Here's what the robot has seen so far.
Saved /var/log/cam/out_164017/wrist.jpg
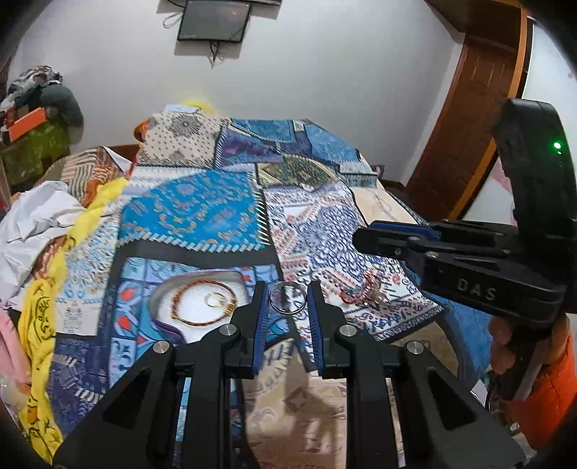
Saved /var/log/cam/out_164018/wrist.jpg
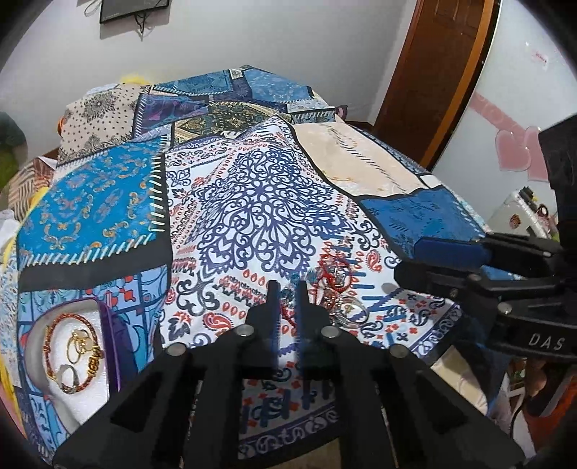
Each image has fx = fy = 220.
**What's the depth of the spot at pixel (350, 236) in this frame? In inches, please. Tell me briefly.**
I'd say 6.1 inches.

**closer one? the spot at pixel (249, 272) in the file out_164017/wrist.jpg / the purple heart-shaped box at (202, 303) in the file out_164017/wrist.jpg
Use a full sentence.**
It looks like the purple heart-shaped box at (202, 303) in the file out_164017/wrist.jpg is nearer.

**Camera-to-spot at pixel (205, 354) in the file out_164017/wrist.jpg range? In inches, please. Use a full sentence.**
The spot at pixel (205, 354) in the file out_164017/wrist.jpg sits about 2.5 inches away.

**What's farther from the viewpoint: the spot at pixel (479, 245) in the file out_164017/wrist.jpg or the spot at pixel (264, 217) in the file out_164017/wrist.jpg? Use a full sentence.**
The farther one is the spot at pixel (264, 217) in the file out_164017/wrist.jpg.

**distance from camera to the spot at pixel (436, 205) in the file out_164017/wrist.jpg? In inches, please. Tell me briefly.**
It's roughly 67.1 inches from the lens.

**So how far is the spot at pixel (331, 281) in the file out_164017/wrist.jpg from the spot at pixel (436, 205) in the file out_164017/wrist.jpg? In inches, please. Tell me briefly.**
I'd say 78.4 inches.

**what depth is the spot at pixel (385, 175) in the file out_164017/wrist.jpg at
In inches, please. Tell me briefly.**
Around 83.4 inches.

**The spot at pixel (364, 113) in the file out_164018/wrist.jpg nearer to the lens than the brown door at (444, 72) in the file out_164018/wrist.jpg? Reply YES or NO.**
NO

